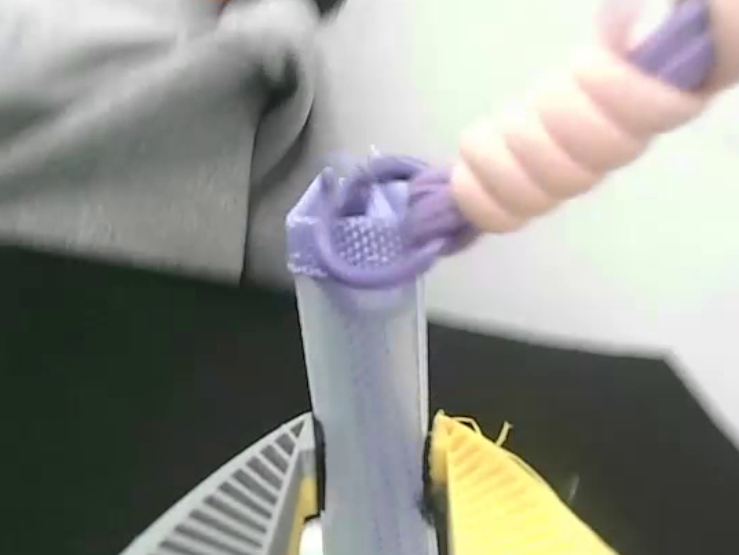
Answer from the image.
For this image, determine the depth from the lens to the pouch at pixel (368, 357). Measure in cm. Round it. ~14 centimetres
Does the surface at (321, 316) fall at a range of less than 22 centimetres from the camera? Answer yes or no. Yes
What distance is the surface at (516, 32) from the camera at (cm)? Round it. ~87 centimetres
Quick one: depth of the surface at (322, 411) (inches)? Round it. ~6 inches
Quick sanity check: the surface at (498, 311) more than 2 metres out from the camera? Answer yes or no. No
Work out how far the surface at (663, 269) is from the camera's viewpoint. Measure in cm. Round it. ~68 centimetres
